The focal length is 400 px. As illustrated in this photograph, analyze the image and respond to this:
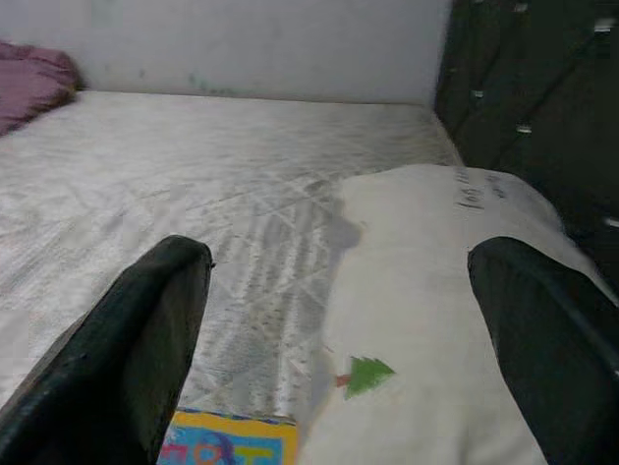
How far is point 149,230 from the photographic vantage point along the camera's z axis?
735 mm

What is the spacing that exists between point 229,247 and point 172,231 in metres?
0.117

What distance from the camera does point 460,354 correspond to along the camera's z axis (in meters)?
0.324

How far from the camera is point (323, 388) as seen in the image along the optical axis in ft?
1.233

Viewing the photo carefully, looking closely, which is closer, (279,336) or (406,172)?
(279,336)

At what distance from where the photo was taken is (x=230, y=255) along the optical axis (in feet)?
2.240

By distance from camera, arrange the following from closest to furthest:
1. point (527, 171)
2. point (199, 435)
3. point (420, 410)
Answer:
point (420, 410) < point (199, 435) < point (527, 171)

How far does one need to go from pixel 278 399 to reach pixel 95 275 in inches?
14.25

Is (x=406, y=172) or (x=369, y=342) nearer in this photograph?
(x=369, y=342)

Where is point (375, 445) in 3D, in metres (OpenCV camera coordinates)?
(0.049, 0.159, 0.301)

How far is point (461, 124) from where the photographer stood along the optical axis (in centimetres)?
102.0

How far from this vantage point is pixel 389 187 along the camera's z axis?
58.9cm

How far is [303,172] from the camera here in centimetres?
94.2

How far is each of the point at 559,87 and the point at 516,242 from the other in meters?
0.629

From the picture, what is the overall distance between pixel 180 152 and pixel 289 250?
1.611ft

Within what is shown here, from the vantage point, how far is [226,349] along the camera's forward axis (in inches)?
20.50

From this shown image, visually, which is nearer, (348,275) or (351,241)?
(348,275)

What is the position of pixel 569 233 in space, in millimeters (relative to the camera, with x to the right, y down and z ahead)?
(353, 1, 545)

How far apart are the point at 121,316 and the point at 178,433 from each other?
1.400 ft

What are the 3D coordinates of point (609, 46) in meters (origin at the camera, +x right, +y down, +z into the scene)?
(0.367, -0.227, 0.491)

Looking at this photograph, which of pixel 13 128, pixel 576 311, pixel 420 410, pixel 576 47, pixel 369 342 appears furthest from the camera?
pixel 13 128

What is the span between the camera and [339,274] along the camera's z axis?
481 mm

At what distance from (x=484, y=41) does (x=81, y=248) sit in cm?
92.4
